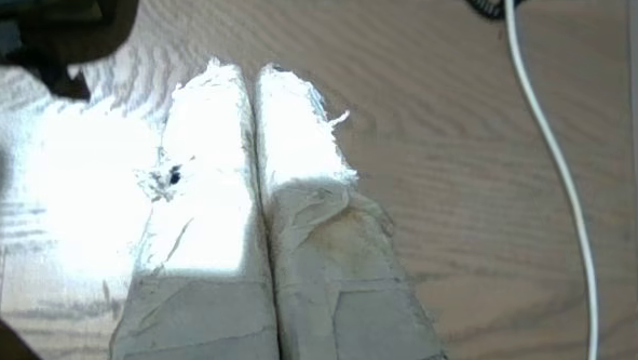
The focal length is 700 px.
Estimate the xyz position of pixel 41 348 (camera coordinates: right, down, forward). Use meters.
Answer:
(-0.267, 0.163, 0.641)

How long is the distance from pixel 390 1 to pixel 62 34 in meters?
0.345

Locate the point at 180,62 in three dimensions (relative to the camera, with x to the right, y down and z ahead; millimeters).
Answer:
(-144, -120, 696)

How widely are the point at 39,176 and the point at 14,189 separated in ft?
0.090

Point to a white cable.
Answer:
[565,172]

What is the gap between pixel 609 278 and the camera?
0.757 m

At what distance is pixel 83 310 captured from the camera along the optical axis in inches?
25.71

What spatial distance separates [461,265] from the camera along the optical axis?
0.738 meters

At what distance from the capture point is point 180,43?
697mm

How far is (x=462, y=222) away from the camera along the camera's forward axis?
74.1 cm

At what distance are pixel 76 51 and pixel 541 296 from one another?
0.527 metres

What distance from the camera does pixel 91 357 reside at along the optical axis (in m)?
0.651

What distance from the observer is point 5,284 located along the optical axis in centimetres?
63.7

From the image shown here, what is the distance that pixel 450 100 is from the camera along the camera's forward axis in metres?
0.748

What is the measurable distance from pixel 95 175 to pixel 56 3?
0.183 metres
